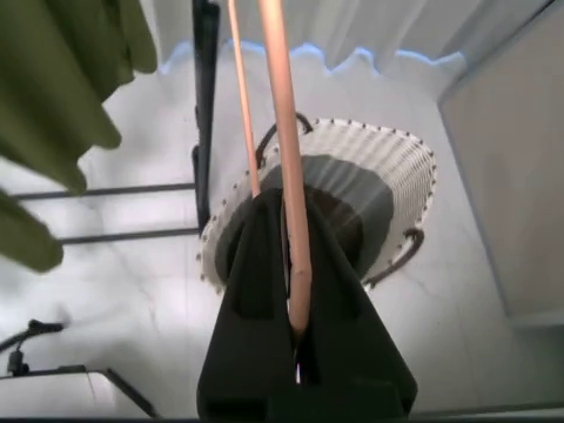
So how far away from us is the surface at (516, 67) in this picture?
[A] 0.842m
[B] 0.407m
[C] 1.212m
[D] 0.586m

C

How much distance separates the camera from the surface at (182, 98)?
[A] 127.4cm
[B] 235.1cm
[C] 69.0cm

A

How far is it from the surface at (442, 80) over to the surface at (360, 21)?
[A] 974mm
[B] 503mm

B

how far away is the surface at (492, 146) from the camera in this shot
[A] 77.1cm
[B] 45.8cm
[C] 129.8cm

C

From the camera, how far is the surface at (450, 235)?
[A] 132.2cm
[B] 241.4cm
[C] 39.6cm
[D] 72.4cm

A

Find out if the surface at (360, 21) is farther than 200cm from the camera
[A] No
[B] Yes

A

